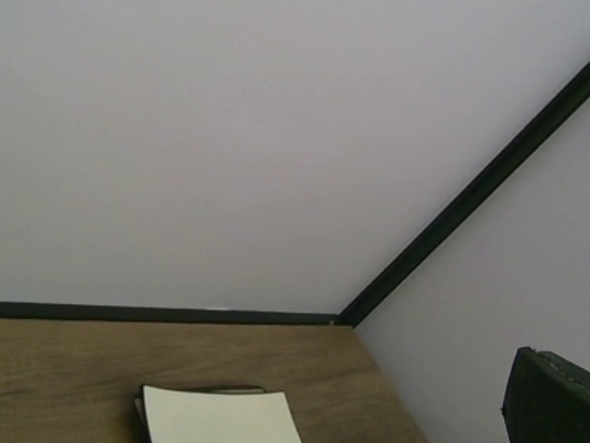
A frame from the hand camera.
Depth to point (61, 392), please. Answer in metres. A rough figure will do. ~0.57 metres
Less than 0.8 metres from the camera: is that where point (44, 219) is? yes
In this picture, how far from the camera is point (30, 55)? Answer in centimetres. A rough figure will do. ~43 centimetres
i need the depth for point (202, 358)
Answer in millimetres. ~746 millimetres
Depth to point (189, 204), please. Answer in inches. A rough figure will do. ~26 inches
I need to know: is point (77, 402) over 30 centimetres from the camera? yes
